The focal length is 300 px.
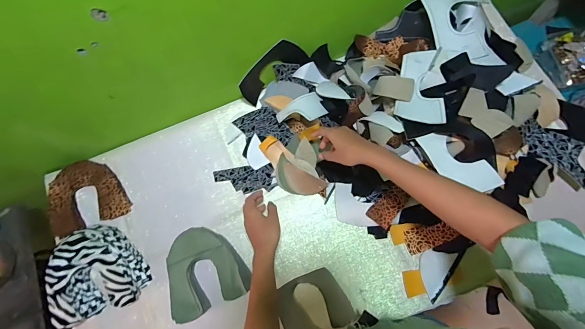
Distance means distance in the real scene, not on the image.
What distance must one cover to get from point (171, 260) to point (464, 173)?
598mm

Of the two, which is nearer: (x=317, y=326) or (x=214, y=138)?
(x=317, y=326)

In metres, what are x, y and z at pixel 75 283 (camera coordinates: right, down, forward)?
(-0.438, 0.240, 0.614)

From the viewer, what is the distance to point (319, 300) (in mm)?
620

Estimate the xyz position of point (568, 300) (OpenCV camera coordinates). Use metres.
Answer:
(0.239, 0.118, 0.264)

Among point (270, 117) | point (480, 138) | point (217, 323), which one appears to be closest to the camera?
point (480, 138)

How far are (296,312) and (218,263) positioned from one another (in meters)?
0.185

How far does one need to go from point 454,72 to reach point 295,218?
45.1 centimetres

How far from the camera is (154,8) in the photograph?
53.7 centimetres

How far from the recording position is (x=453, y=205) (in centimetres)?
42.2

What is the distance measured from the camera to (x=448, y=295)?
2.016 feet

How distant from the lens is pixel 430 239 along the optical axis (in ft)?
2.076

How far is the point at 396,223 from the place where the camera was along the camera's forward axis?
2.136 ft

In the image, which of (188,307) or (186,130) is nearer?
(188,307)

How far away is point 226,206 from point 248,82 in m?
0.282

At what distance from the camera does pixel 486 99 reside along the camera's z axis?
0.604 metres

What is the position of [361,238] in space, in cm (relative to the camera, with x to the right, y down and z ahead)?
(14.8, 15.8, 65.4)

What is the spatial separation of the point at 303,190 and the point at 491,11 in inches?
25.63

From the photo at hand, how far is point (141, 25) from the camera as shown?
1.736 ft

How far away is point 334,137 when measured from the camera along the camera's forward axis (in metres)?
0.551

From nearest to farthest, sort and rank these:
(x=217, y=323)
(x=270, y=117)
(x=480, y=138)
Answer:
1. (x=480, y=138)
2. (x=217, y=323)
3. (x=270, y=117)

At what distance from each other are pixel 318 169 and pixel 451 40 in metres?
0.395

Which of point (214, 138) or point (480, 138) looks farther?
point (214, 138)
